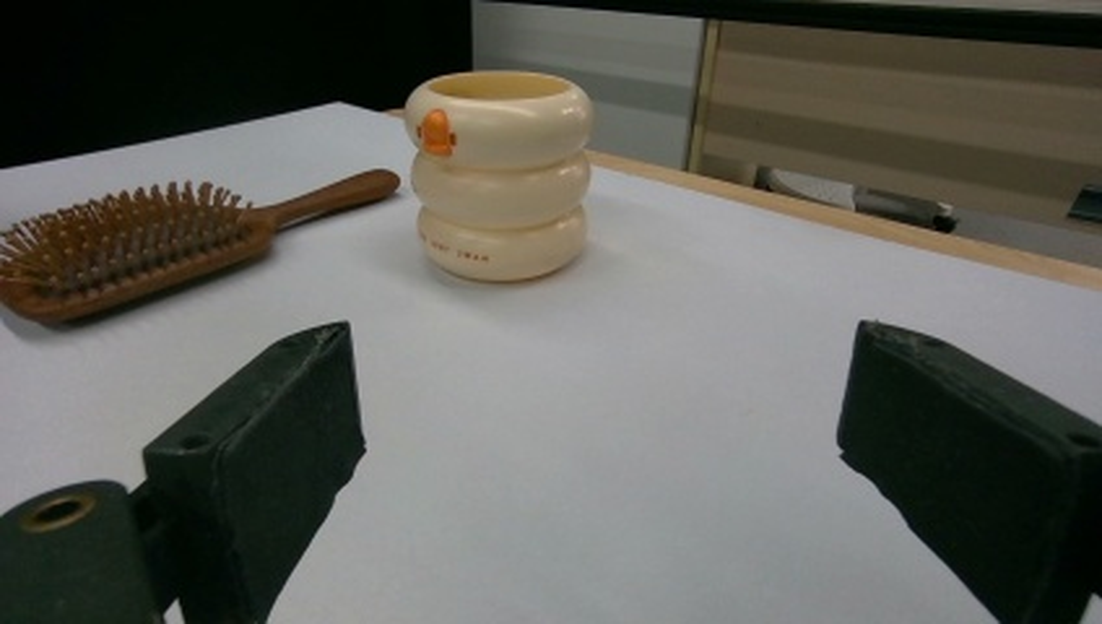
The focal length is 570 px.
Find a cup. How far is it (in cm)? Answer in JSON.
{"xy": [500, 123], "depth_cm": 27.3}
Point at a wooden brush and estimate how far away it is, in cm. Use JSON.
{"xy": [94, 253], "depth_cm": 28.5}
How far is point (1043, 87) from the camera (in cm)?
106.0
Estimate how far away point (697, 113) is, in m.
1.448
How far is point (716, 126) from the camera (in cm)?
146.0
